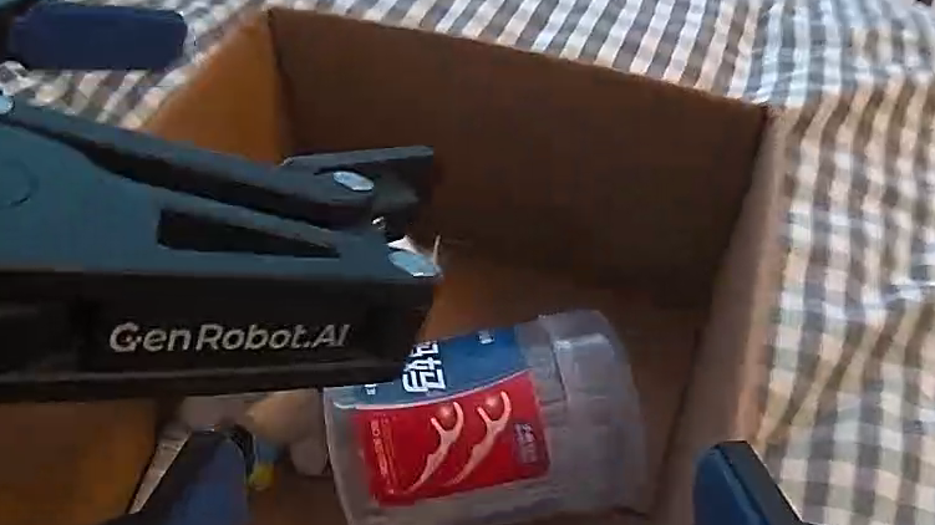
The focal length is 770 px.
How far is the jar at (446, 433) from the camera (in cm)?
21.9
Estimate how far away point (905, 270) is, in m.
0.315
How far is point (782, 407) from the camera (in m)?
0.279
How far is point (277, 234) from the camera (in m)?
0.107
